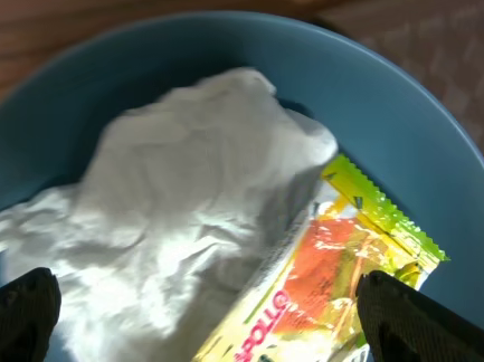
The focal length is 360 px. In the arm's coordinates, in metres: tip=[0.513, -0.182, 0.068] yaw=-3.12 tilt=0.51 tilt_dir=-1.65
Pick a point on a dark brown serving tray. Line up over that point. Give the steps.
Dark brown serving tray: pixel (440, 25)
Where the gripper would land: (198, 257)
Gap right in the image ≈ 0.116 m
Gap up in the image ≈ 0.106 m
Image right, in the arm's axes = (cos(yaw), sin(yaw)) = (cos(-3.12), sin(-3.12)) = (-1.000, -0.022)
Image up, in the arm's axes = (-sin(yaw), cos(yaw)) = (0.022, -1.000)
Move = gap right · image right + gap up · image up = 0.116 · (-1.000, -0.022) + 0.106 · (0.022, -1.000) = (-0.114, -0.109) m
New position = tip + move = (0.513, -0.182) + (-0.114, -0.109) = (0.399, -0.291) m
Length of the move = √((-0.114)² + (-0.109)²) = 0.158 m
Lined up before moving (within 0.02 m)? 0.158 ≥ 0.02, so no
